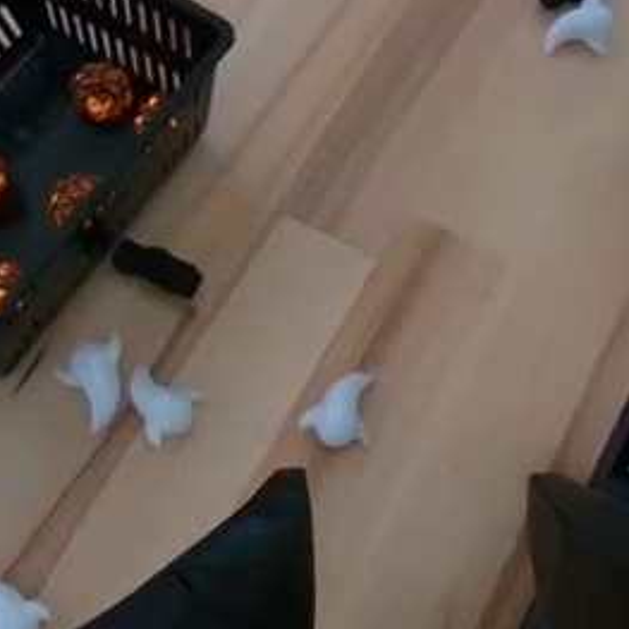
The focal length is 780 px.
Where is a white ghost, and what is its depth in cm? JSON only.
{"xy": [328, 419], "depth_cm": 27.3}
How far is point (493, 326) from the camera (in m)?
0.296
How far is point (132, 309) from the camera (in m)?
0.291
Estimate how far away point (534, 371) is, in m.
0.291
